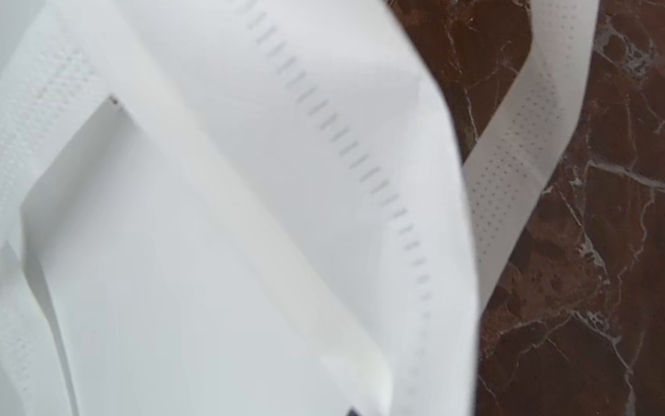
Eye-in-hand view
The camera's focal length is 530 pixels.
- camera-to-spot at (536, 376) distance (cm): 29.5
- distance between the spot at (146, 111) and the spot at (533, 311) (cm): 27.2
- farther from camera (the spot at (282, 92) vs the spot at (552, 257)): spot at (552, 257)
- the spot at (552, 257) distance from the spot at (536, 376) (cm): 6.3
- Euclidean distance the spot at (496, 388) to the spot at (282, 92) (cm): 26.2
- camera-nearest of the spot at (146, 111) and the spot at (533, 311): spot at (146, 111)
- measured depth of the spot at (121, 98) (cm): 8.3
